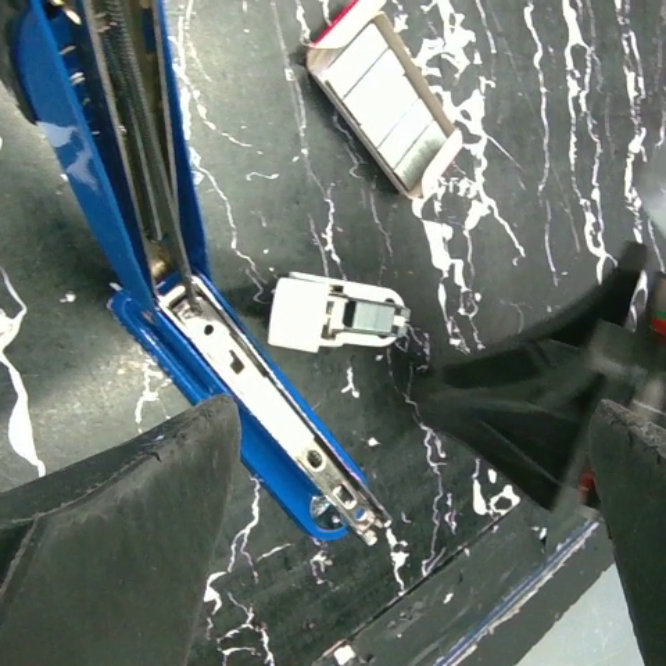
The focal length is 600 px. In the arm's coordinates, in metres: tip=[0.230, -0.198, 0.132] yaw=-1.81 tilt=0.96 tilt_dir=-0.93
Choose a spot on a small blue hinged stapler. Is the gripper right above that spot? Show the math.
Small blue hinged stapler: at (75, 52)
Spot straight below the gripper: (246, 351)
Gap right in the picture ≈ -0.067 m
Gap up in the picture ≈ 0.074 m
Picture right, in the arm's axes = (cos(yaw), sin(yaw)) = (cos(-1.81), sin(-1.81)) = (-0.237, -0.972)
Picture up, in the arm's axes = (-sin(yaw), cos(yaw)) = (0.972, -0.237)
Move = gap right × picture right + gap up × picture up = -0.067 × (-0.237, -0.972) + 0.074 × (0.972, -0.237) = (0.088, 0.048) m
Target = tip + move = (0.230, -0.198) + (0.088, 0.048) = (0.318, -0.150) m
Distance to move = √(0.088² + 0.048²) = 0.100 m
Lined up (within 0.02 m)? 0.100 ≥ 0.02, so no
